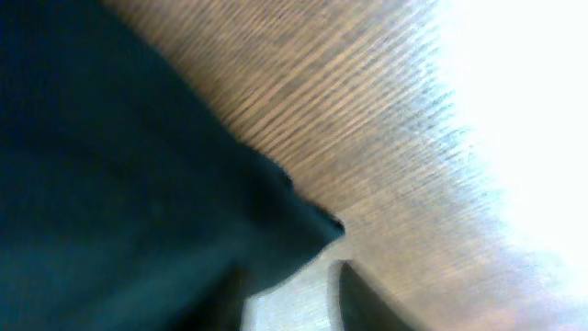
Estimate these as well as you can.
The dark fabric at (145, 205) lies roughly 58 millimetres from the fingertips.
